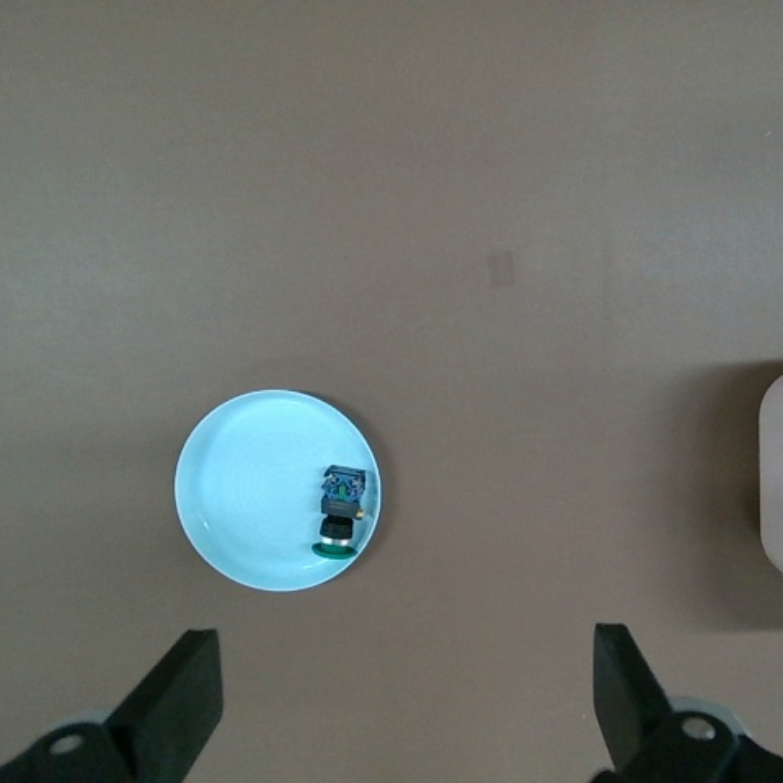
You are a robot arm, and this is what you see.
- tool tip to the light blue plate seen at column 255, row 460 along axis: 411mm.
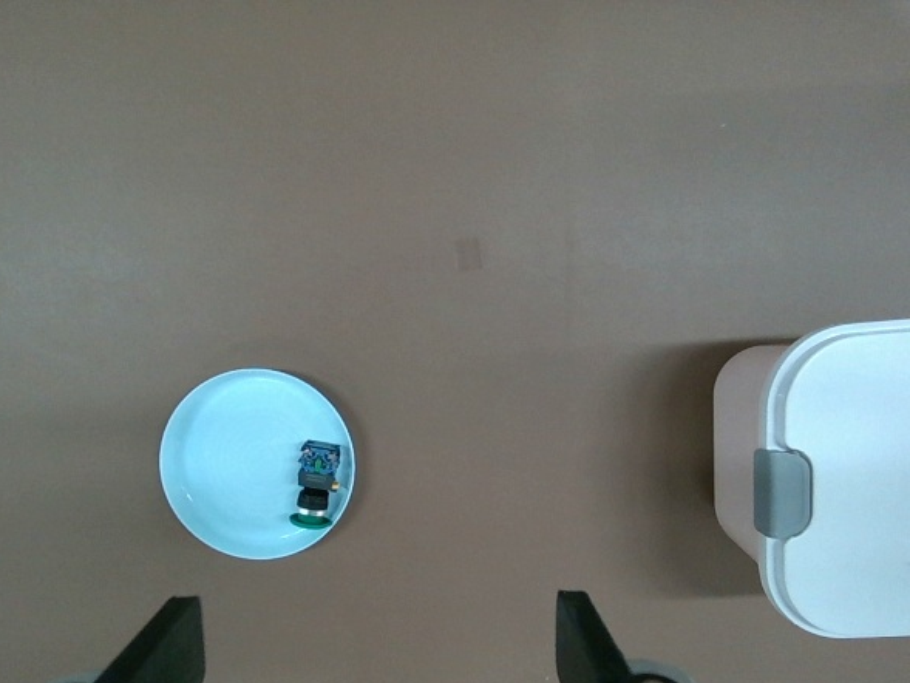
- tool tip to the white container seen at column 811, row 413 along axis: 260mm.
